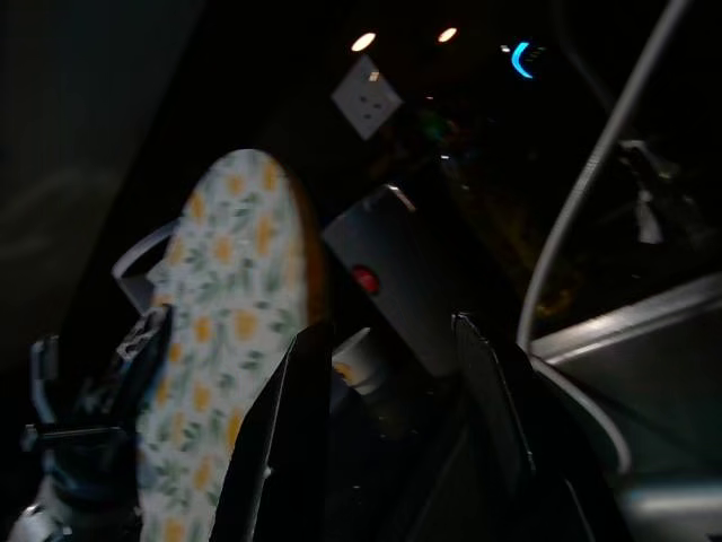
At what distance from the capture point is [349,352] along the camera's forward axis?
0.69 metres

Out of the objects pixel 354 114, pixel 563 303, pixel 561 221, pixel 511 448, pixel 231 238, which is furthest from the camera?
pixel 354 114

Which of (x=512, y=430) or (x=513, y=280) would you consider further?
(x=513, y=280)

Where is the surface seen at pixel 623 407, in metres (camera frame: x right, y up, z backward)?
(0.255, -0.148, -0.443)

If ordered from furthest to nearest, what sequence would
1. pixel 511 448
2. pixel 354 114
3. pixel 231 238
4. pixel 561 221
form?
pixel 354 114 → pixel 561 221 → pixel 231 238 → pixel 511 448

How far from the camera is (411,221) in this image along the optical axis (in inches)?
21.32

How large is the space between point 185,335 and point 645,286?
0.41m

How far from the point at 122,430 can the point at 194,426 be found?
0.229 feet

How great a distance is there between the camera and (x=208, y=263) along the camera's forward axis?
0.26m

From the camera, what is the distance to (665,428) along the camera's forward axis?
42.8 centimetres

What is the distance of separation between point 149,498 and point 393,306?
328 millimetres

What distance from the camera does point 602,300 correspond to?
46.9 cm

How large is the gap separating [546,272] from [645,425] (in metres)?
0.20

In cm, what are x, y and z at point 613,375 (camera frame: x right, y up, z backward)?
(24.5, -11.7, -44.3)

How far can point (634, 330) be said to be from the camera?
16.86 inches

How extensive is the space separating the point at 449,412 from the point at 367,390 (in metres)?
0.17

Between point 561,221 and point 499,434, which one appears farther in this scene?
point 561,221

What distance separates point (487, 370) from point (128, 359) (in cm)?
25.4

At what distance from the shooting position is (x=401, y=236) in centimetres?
53.2

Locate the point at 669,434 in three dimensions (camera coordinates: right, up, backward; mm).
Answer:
(290, -169, -427)

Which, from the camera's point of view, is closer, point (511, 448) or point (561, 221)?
point (511, 448)

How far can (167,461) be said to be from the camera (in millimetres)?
255

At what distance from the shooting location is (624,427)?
1.469 ft
